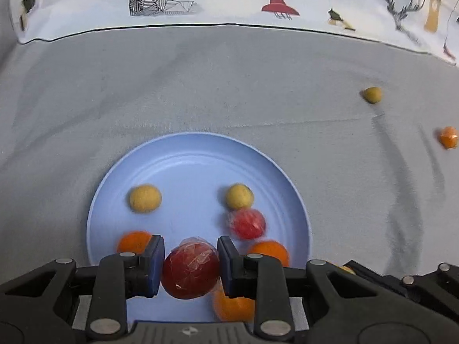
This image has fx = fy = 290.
[INFO] the small yellow-green fruit at (145, 197) aperture needed: 2.9cm.
[INFO] spatial distance the small yellow-green fruit at (145, 197) to the blue plate at (193, 167): 5.9cm.
[INFO] camera-to-orange fruit at (277, 248) distance: 23.3cm.
